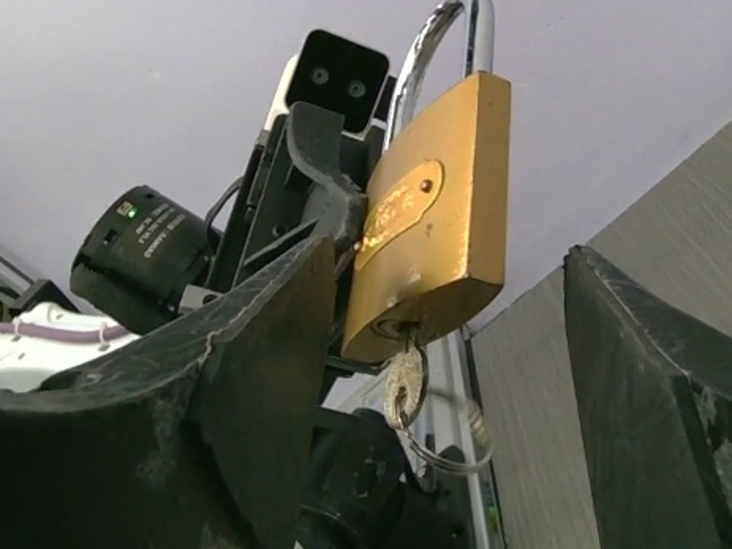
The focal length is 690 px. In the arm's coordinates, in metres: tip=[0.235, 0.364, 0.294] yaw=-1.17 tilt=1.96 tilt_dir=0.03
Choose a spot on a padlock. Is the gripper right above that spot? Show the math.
Padlock: pixel (430, 253)
Going straight down, the gripper lands at: (441, 255)
Gap right in the picture ~ 0.001 m
Gap up in the picture ~ -0.006 m
Picture right, in the arm's axes = (cos(yaw), sin(yaw)) = (cos(-1.17), sin(-1.17)) = (0.390, -0.921)
Picture up, in the arm's axes = (-sin(yaw), cos(yaw)) = (0.921, 0.390)
Move = gap right * picture right + gap up * picture up = 0.001 * (0.390, -0.921) + (-0.006) * (0.921, 0.390) = (-0.005, -0.003) m
Target = tip + move = (0.235, 0.364) + (-0.005, -0.003) = (0.230, 0.361) m
Distance to move = sqrt((-0.005)**2 + (-0.003)**2) = 0.006 m
Lined up (within 0.02 m)? 0.006 < 0.02, so yes
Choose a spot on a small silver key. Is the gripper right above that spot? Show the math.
Small silver key: pixel (408, 372)
Going straight down, the gripper lands at: (441, 255)
Gap right in the picture ~ -0.022 m
Gap up in the picture ~ -0.006 m
Picture right, in the arm's axes = (cos(yaw), sin(yaw)) = (cos(-1.17), sin(-1.17)) = (0.390, -0.921)
Picture up, in the arm's axes = (-sin(yaw), cos(yaw)) = (0.921, 0.390)
Move = gap right * picture right + gap up * picture up = -0.022 * (0.390, -0.921) + (-0.006) * (0.921, 0.390) = (-0.014, 0.018) m
Target = tip + move = (0.235, 0.364) + (-0.014, 0.018) = (0.221, 0.382) m
Distance to move = sqrt((-0.014)**2 + 0.018**2) = 0.023 m
Lined up (within 0.02 m)? 0.023 >= 0.02, so no
